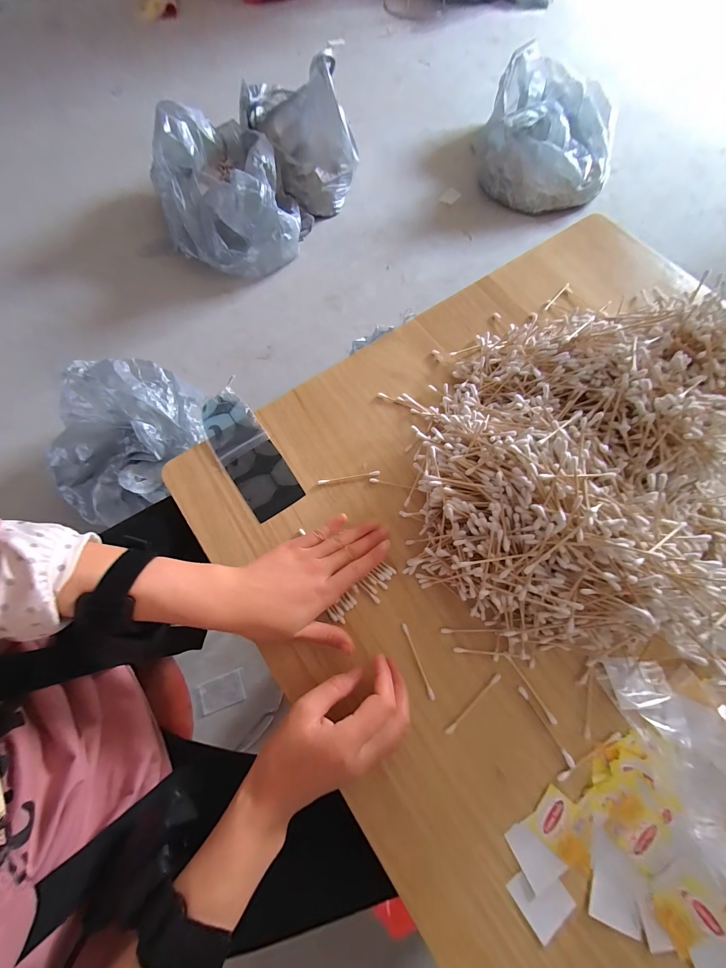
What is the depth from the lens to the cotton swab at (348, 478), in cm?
37.7
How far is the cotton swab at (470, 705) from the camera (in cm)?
30.5
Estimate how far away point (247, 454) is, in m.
0.383
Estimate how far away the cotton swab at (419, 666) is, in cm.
31.8
